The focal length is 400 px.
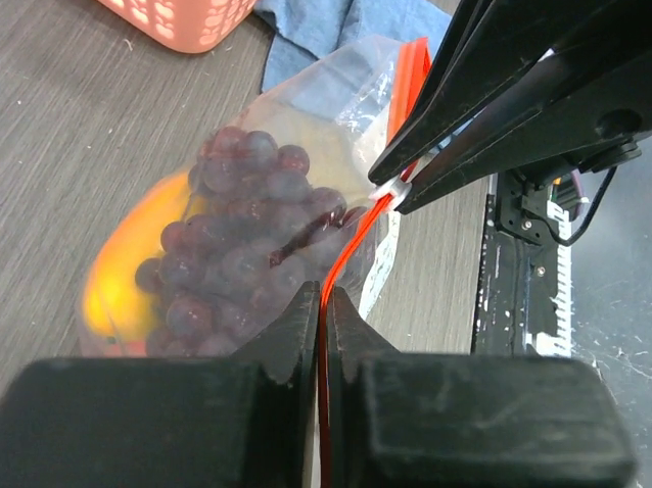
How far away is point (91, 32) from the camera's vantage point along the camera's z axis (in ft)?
1.111

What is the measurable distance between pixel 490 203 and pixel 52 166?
42.7 cm

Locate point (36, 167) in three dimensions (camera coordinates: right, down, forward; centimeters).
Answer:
(-21.3, -5.6, 29.2)

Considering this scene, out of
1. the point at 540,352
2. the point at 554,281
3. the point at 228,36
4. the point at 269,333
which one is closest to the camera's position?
the point at 269,333

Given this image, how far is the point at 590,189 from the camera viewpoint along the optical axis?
0.546m

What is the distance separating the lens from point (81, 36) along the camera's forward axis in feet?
1.097

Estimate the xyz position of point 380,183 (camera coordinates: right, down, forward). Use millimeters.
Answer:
(20, -23, 150)

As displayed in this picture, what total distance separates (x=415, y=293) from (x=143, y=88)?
30.7cm

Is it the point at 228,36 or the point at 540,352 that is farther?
the point at 540,352

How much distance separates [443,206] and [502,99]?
317 millimetres

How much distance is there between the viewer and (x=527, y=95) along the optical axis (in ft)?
0.366

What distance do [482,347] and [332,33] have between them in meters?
0.353

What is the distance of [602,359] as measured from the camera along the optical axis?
17.86 inches

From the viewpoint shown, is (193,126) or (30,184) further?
(193,126)

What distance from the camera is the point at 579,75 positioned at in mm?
96

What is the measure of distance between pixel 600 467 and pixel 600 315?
1.790ft

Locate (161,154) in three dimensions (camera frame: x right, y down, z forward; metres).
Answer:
(-0.136, -0.074, 0.331)

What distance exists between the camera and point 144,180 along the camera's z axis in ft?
1.048

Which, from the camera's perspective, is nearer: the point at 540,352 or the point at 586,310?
the point at 540,352

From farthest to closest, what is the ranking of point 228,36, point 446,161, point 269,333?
point 228,36 > point 446,161 > point 269,333

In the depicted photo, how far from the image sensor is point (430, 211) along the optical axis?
0.425m

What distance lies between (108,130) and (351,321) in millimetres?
304

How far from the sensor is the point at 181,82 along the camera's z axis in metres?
0.357
